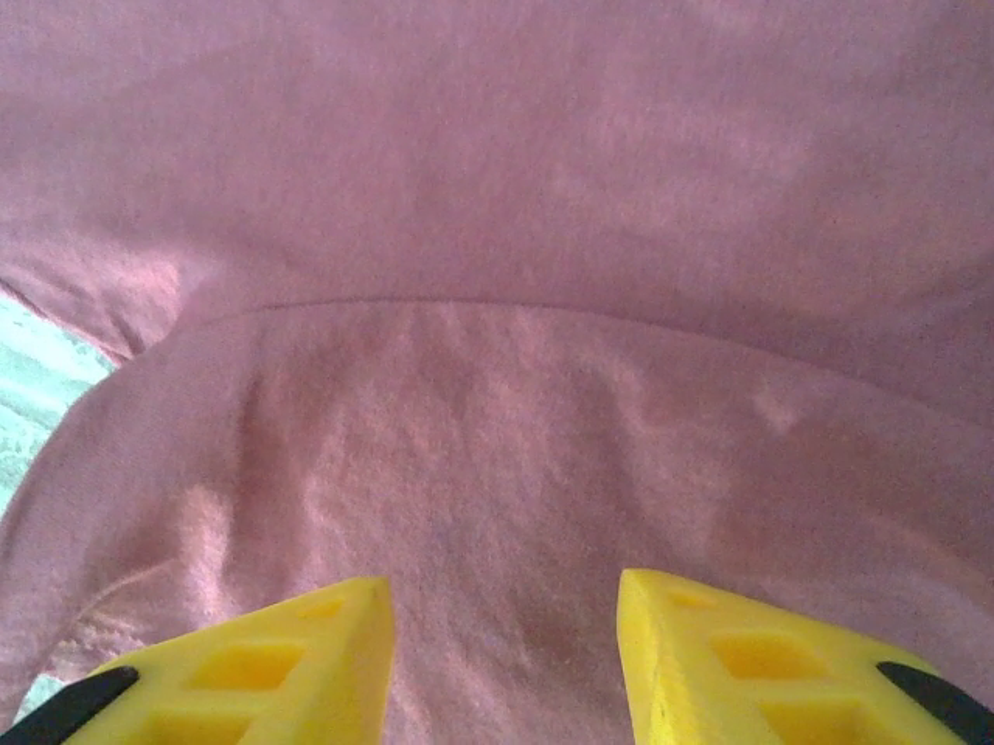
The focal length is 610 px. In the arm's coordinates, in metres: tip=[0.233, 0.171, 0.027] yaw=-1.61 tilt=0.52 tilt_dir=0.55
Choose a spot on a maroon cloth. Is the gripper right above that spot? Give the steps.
Maroon cloth: at (499, 303)
Spot straight below the gripper: (523, 581)
Offset right in the image ≈ -0.004 m
Offset up in the image ≈ 0.047 m
Image right, in the arm's axes = (cos(yaw), sin(yaw)) = (cos(-1.61), sin(-1.61)) = (-0.039, -0.999)
Image up, in the arm's axes = (-sin(yaw), cos(yaw)) = (0.999, -0.039)
Move = offset right × image right + offset up × image up = -0.004 × (-0.039, -0.999) + 0.047 × (0.999, -0.039) = (0.047, 0.002) m
Goal = tip + move = (0.233, 0.171) + (0.047, 0.002) = (0.280, 0.173) m
Length of the move = √(0.047² + 0.002²) = 0.047 m
Lined up (within 0.02 m)? 0.047 ≥ 0.02, so no
